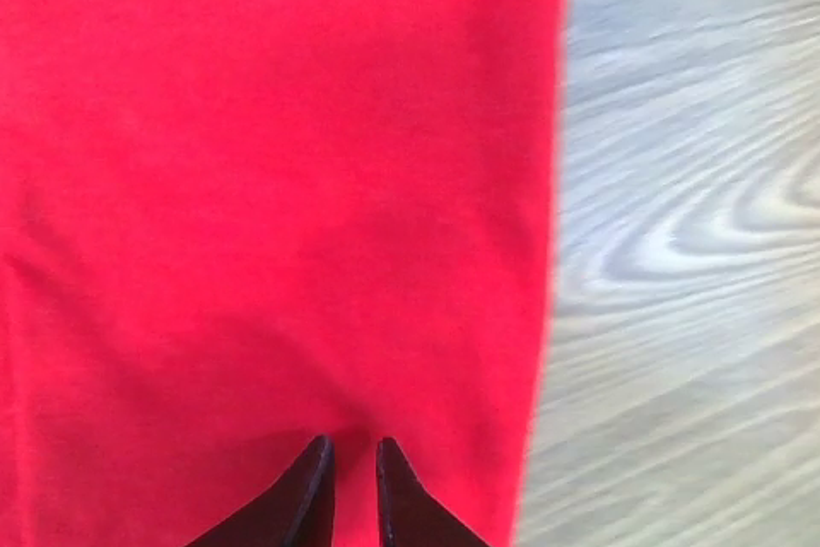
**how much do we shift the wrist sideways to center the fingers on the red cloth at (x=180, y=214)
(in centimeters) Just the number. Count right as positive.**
-3.4

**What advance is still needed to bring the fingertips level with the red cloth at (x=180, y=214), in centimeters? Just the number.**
2.8

